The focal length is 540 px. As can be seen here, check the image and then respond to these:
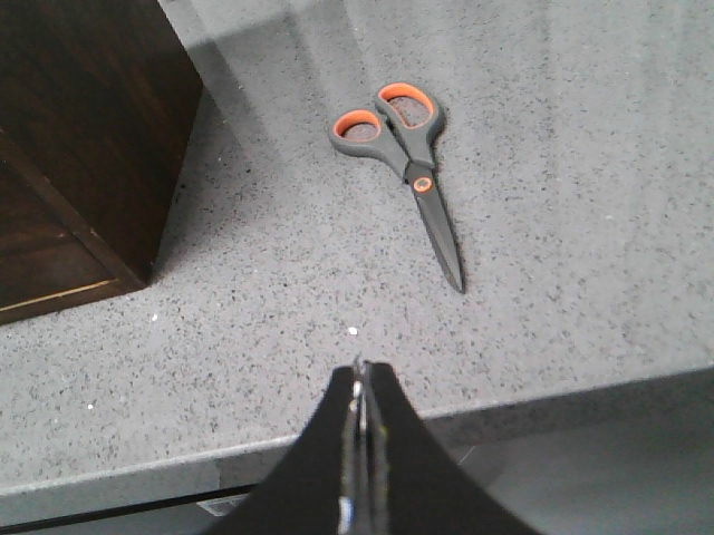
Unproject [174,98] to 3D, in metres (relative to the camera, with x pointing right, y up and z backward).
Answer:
(-0.150, 0.127, -0.443)

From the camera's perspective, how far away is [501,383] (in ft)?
0.798

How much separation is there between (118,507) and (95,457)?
0.056 meters

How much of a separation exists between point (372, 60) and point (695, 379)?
34.8 cm

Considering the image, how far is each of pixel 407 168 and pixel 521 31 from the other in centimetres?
17.1

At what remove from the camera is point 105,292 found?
0.354 m

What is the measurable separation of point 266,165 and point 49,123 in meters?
0.148

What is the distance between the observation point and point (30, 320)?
0.369 meters

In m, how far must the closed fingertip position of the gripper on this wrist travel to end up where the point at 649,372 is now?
0.163

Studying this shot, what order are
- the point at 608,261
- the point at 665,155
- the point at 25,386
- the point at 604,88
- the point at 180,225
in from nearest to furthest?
the point at 608,261
the point at 665,155
the point at 25,386
the point at 604,88
the point at 180,225

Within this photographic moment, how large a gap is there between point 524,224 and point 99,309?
269 millimetres

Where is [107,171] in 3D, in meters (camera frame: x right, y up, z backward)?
(-0.156, 0.052, -0.339)

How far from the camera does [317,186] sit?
0.376 meters

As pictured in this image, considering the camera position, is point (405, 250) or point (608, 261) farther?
point (405, 250)

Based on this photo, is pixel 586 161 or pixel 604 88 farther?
pixel 604 88

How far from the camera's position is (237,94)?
0.498 meters

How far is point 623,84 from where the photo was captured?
1.150ft

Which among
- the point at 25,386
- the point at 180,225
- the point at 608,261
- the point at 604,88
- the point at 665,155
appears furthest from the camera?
the point at 180,225

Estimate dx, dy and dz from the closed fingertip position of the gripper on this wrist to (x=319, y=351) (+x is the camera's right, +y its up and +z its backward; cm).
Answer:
(-2.2, -1.8, -16.7)

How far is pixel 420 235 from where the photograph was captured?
0.317 meters

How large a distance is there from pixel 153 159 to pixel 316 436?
354mm

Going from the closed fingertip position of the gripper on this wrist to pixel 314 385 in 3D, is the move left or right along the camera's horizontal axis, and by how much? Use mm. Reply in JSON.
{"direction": "left", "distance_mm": 24}

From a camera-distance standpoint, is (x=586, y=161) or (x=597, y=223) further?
(x=586, y=161)

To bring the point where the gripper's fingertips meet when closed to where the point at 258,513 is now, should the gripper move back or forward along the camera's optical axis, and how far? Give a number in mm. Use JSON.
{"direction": "back", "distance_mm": 51}

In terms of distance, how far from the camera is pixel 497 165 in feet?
1.102

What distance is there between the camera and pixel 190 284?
347 millimetres

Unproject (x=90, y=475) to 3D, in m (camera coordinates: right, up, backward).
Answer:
(-0.135, -0.110, -0.276)
